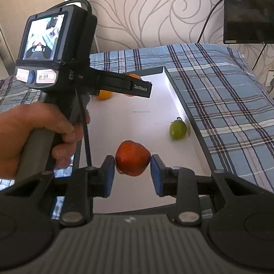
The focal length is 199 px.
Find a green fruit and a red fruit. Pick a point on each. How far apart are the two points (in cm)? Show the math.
Green fruit: at (178, 129), depth ≈ 29.5 cm
Red fruit: at (132, 158), depth ≈ 13.5 cm
Gap in the image plane ≈ 7.0 cm
Depth gap = 29.5 - 13.5 = 16.0 cm
Straight-line distance = sqrt(gap in the image plane^2 + depth gap^2) = sqrt(7.0^2 + 16.0^2) = 17.5 cm
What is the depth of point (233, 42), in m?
0.594
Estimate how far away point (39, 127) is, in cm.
17.0
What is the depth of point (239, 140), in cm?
28.1
